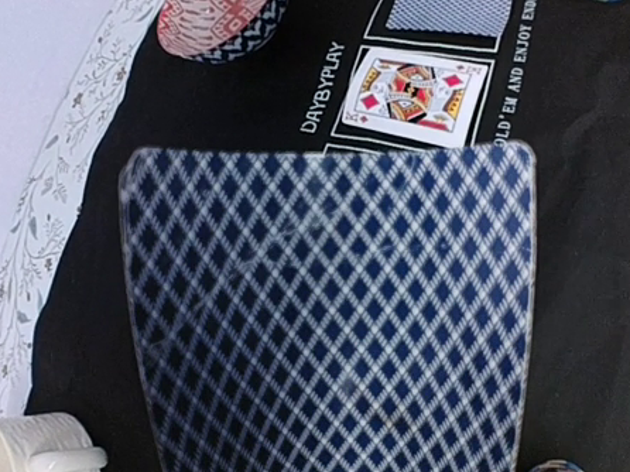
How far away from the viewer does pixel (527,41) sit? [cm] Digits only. 26.7
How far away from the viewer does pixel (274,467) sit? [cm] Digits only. 6.3
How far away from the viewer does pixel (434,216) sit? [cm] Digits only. 6.0
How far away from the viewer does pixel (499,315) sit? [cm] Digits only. 5.9
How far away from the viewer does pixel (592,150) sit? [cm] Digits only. 23.6
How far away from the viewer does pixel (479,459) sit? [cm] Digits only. 5.9
